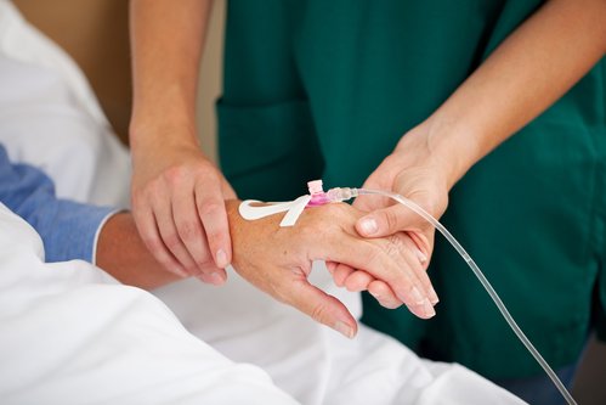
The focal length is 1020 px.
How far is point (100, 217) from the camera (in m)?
0.778
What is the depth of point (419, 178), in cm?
67.7
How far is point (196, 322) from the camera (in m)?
0.757
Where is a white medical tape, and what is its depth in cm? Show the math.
Location: (275, 209)
Edge pixels: (238, 211), (306, 206)
Size in pixels = √((306 − 238)² + (211 − 206)²) = 68 px
Physical size ≈ 4.6 cm
Distance from the camera = focal length × physical size ÷ size in pixels = 1020 × 4.6 ÷ 68 = 69.0 cm
